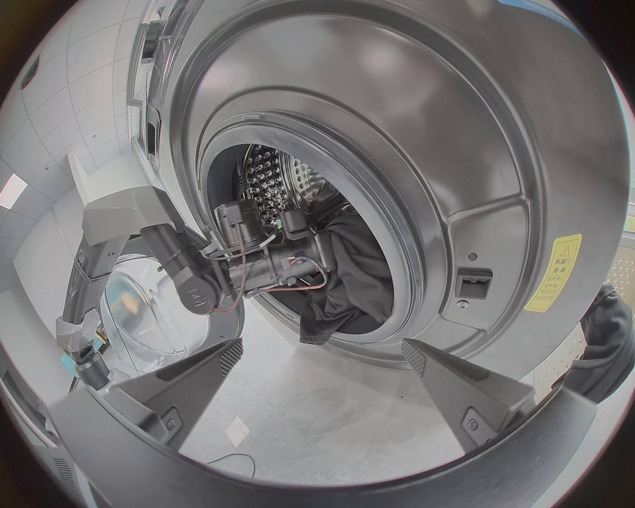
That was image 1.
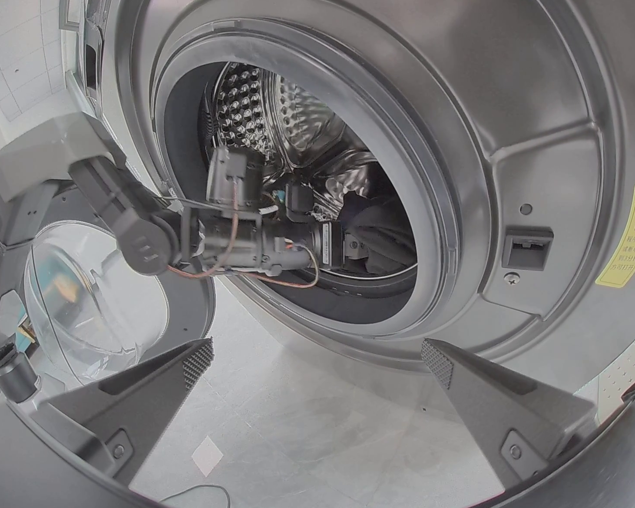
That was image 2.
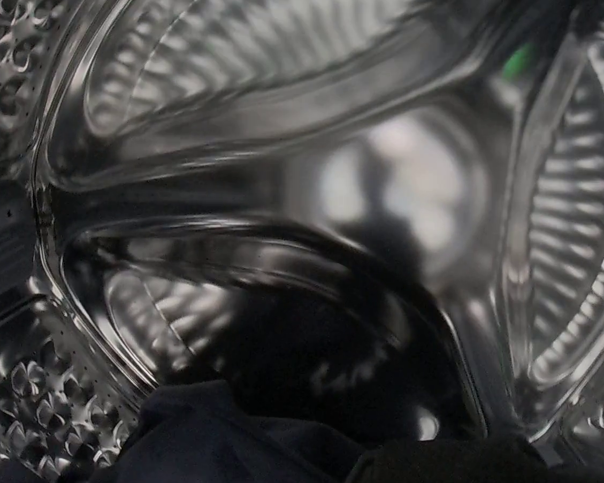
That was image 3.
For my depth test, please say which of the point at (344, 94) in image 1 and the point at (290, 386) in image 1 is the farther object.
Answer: point at (290, 386) in image 1
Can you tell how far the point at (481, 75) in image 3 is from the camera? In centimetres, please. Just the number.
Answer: 10.9
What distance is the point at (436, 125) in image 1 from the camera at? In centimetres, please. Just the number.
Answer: 5.3
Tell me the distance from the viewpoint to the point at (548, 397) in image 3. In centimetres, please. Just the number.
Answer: 14.9
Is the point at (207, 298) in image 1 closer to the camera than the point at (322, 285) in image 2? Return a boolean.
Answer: true
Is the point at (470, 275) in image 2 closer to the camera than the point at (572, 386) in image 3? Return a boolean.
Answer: true
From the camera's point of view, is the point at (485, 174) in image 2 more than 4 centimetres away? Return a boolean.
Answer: true
